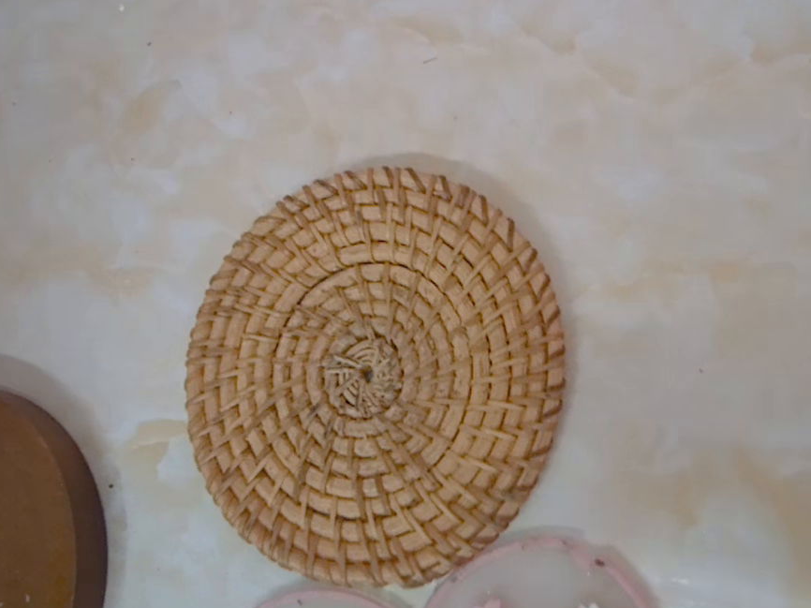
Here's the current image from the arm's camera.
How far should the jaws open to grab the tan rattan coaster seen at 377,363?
107 millimetres, roughly.
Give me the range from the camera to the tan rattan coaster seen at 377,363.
Roughly 173 millimetres.
